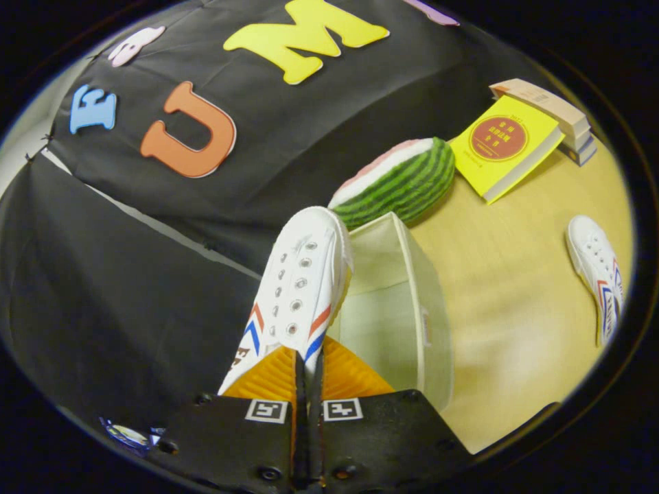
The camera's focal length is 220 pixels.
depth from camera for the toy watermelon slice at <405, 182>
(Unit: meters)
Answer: 0.342 m or so.
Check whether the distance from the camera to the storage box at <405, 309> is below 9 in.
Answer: no
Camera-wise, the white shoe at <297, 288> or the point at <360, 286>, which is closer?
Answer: I'd say the white shoe at <297, 288>.
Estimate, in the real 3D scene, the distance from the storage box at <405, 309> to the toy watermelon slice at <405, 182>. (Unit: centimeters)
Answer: They're about 23.7 cm apart.
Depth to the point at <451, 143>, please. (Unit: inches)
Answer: 15.3 in.
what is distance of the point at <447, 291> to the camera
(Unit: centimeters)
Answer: About 30.8 cm.
